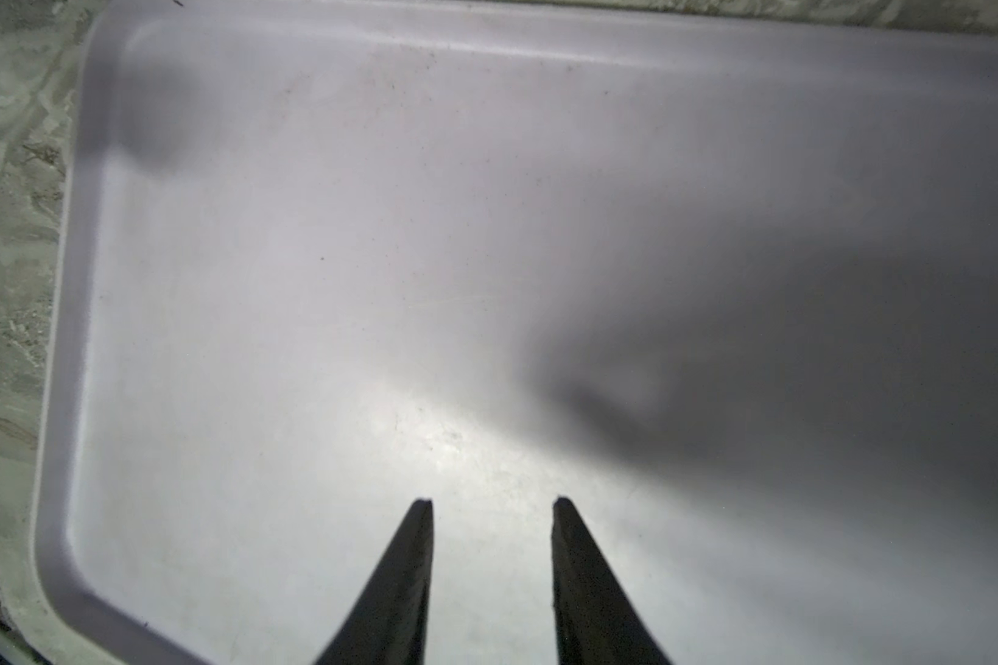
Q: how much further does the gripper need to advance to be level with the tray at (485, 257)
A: 2.8 in
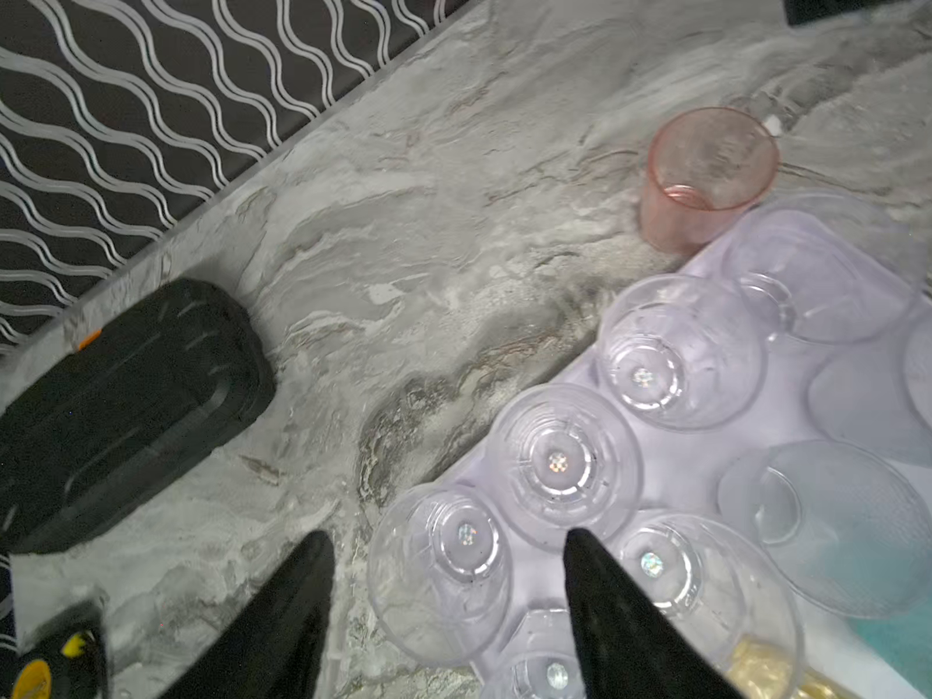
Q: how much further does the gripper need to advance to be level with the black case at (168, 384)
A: 8.2 in
